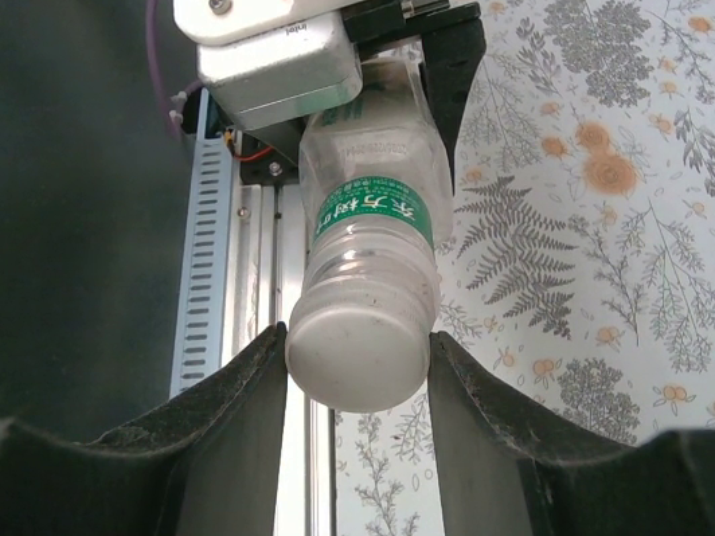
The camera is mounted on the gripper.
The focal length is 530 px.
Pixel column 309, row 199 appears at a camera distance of 19.7cm.
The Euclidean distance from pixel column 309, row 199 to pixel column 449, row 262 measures 27.3cm.
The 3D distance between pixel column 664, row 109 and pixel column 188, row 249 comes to 46.5cm.
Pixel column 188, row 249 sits 48.2cm from the camera.
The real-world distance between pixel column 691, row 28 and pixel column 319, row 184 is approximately 53.7cm.
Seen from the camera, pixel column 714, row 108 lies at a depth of 49.2cm.
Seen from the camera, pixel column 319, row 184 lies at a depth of 19.3cm.
